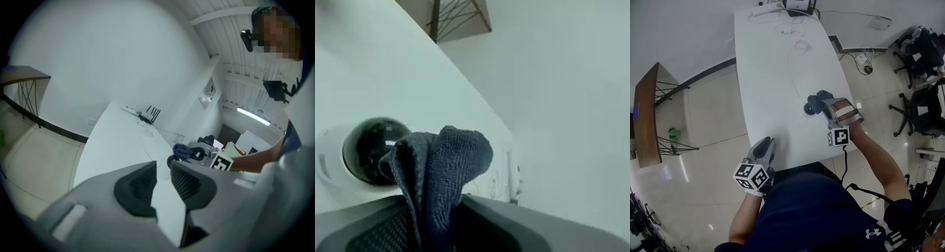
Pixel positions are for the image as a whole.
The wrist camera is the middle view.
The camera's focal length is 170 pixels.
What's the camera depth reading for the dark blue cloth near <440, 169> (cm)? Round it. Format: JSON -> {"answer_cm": 9}
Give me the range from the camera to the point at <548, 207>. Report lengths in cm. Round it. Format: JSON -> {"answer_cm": 86}
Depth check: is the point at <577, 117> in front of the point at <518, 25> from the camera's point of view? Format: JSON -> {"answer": true}
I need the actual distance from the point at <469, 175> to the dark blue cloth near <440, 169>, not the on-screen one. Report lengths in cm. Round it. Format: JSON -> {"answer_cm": 2}
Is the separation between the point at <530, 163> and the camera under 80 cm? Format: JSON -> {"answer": false}
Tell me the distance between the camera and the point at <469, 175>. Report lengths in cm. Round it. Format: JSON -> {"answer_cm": 10}
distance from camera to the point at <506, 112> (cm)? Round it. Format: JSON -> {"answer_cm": 114}
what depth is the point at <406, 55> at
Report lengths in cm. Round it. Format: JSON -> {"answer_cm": 30}
